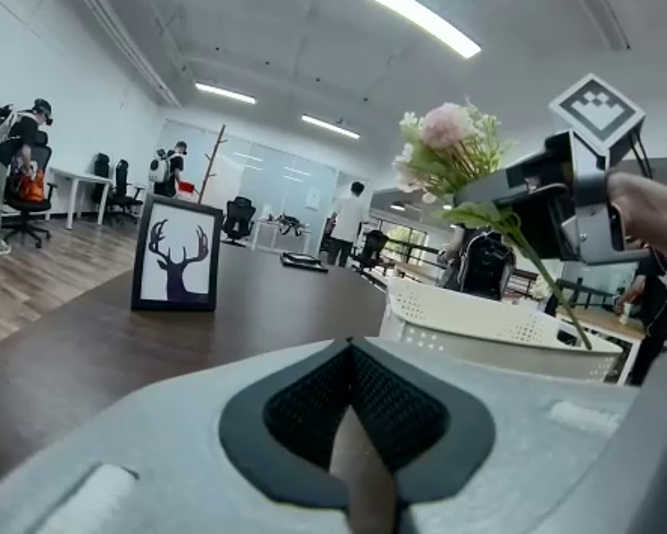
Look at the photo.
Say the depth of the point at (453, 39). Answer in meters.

approx. 1.18 m

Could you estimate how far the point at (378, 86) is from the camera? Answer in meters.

approx. 3.28 m

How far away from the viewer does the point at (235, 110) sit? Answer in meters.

approx. 4.17 m

